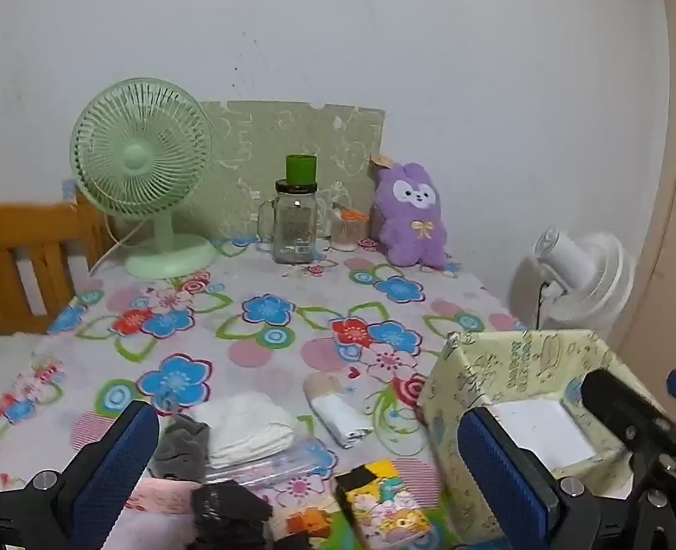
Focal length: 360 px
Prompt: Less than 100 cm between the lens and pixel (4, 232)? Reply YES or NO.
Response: YES

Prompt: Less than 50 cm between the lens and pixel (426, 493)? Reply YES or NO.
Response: YES

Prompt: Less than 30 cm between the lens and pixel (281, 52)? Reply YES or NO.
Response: NO

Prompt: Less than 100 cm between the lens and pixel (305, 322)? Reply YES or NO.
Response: YES

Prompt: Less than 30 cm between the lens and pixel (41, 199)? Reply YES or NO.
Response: NO

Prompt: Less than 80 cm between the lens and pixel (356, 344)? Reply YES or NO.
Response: YES

